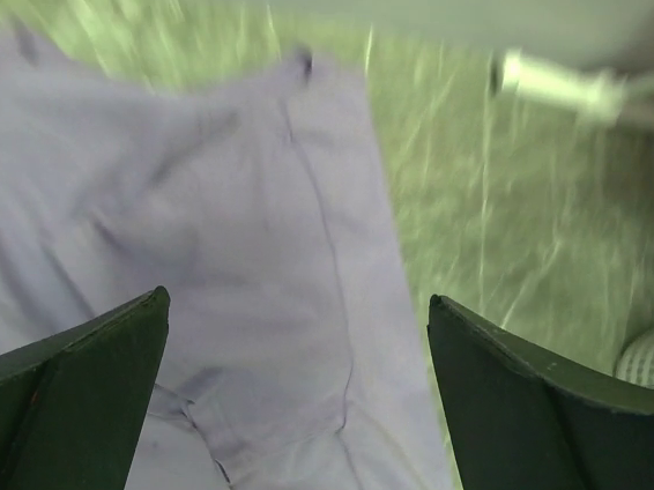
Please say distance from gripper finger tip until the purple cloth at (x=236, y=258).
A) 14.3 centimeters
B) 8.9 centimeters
A)
